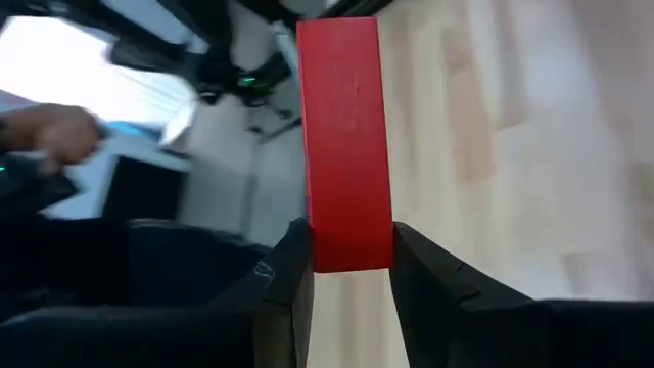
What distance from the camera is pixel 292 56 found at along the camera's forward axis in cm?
58.8

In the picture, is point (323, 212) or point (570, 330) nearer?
point (570, 330)

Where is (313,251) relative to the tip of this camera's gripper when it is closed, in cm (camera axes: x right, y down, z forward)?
(-1.4, 0.1, -1.4)

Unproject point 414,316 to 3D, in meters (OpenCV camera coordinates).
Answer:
(0.021, 0.033, 0.081)

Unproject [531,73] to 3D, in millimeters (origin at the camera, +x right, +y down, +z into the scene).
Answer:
(208, -110, 334)

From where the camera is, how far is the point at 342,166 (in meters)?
0.095

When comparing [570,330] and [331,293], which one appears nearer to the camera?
[570,330]

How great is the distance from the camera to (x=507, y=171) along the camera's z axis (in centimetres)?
32.4

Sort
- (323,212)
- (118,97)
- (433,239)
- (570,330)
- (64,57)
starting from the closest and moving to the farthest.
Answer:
(570,330) → (323,212) → (433,239) → (64,57) → (118,97)

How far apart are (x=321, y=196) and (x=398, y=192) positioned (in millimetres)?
332

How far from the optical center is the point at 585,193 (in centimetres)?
27.2

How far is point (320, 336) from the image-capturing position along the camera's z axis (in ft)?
1.429

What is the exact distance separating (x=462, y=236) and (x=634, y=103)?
176 mm

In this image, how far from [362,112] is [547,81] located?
31.3 centimetres

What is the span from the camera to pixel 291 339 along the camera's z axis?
0.062 m

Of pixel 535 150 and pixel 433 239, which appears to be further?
pixel 433 239

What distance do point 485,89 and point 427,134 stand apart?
0.080m

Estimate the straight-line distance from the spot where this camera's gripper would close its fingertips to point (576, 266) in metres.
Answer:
0.247

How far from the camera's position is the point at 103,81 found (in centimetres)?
224.2

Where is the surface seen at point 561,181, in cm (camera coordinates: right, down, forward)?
(20.5, -0.1, 28.7)

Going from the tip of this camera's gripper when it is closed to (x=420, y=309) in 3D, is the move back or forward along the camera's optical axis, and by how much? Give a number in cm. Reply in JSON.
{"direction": "back", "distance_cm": 3.2}

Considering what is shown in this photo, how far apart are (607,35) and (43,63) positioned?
270.5cm

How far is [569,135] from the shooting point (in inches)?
11.52

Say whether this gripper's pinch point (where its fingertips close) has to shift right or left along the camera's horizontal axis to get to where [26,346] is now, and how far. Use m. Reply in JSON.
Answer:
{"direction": "left", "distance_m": 0.043}

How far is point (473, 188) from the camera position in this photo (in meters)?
0.344

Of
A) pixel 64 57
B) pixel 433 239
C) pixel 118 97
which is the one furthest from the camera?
pixel 118 97

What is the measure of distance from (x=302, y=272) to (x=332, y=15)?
648 mm
